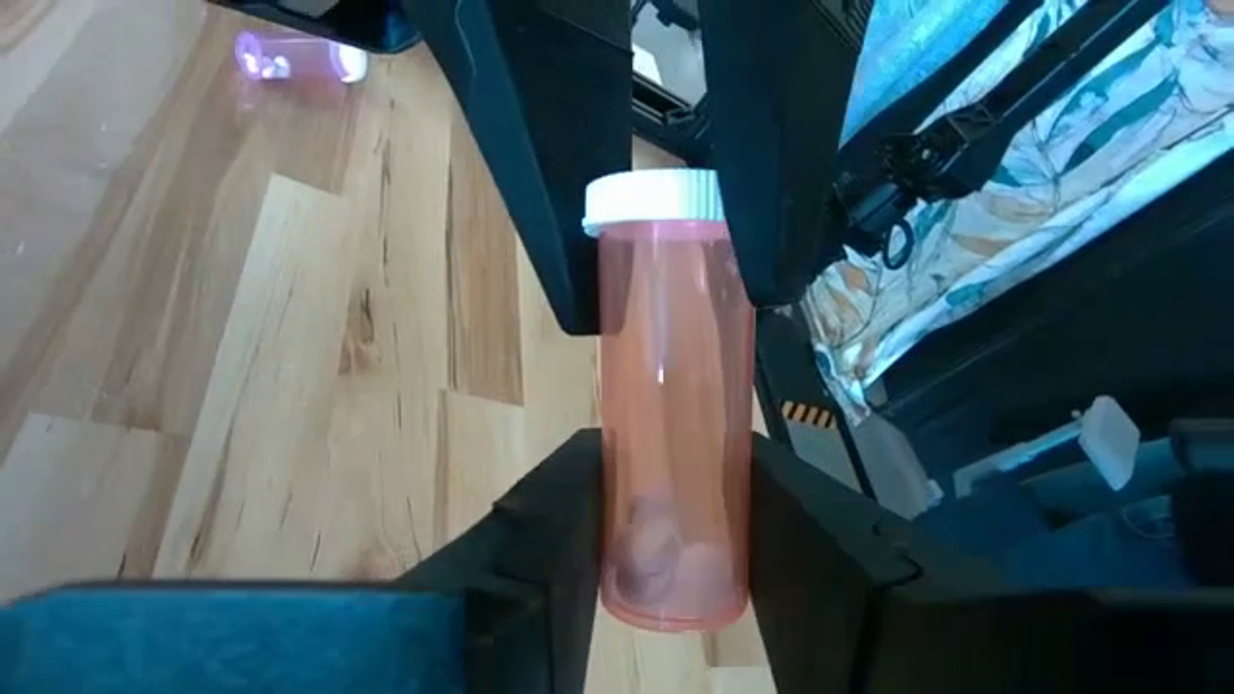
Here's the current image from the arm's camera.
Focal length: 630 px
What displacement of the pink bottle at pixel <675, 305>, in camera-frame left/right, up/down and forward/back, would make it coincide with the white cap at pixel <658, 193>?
3 mm left / 15 mm up / 2 mm back.
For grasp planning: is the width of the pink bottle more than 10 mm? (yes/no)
Yes.
